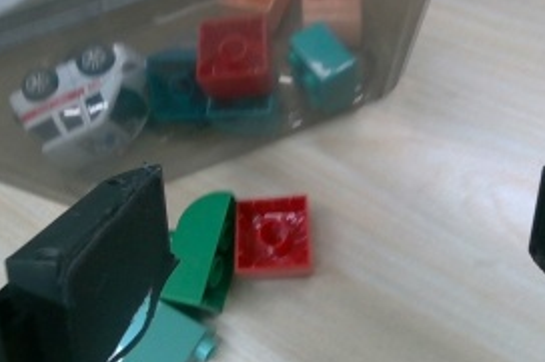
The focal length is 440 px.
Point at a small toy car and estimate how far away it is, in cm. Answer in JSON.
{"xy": [77, 101], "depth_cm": 13.8}
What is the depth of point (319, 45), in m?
0.163
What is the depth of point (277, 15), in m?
0.138
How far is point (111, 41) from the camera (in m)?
0.120
